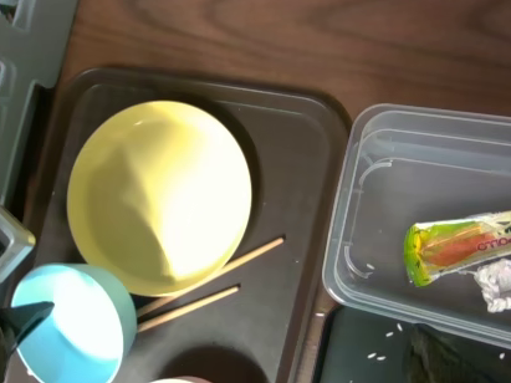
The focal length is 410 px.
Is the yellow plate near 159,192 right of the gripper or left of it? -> left
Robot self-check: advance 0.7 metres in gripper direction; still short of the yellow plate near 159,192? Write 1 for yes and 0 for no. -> 0
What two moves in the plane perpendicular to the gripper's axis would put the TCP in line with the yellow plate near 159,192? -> 0.041 metres to the left and 0.079 metres down
